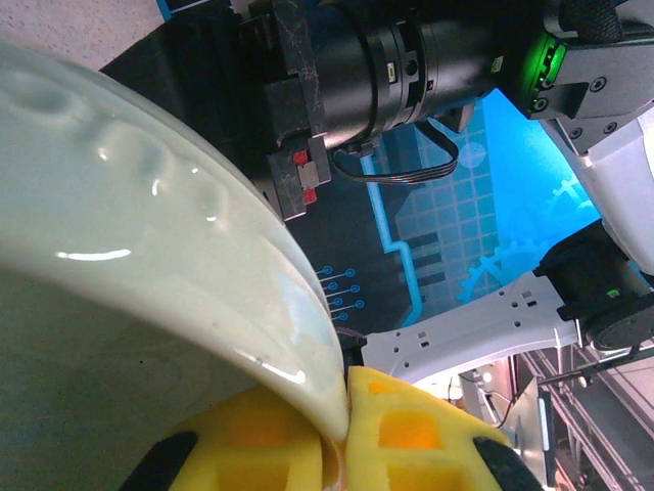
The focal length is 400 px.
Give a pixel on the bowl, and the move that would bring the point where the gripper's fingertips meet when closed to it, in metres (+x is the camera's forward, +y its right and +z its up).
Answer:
(153,256), offset (-0.046, -0.022, 0.033)

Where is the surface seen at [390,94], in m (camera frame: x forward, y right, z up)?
(0.159, 0.026, 0.060)

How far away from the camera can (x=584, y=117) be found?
176mm

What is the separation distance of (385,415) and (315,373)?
0.054ft

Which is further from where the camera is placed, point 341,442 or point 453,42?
point 453,42

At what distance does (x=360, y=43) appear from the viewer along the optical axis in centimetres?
15.0

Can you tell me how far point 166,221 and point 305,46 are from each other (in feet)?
0.287

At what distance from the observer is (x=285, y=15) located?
11.2 cm

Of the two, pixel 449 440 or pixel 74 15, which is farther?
pixel 74 15

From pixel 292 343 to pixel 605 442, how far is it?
418.4cm

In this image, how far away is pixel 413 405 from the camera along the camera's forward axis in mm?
72

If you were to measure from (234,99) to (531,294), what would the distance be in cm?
33.7

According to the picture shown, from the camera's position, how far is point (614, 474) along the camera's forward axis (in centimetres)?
309.4

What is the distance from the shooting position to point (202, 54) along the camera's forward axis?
12.6cm

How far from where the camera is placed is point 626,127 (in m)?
0.199

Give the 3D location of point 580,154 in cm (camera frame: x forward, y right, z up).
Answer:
(20.9, 13.4, 4.8)

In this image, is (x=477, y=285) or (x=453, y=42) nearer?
(x=453, y=42)

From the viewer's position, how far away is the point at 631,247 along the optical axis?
0.289 m
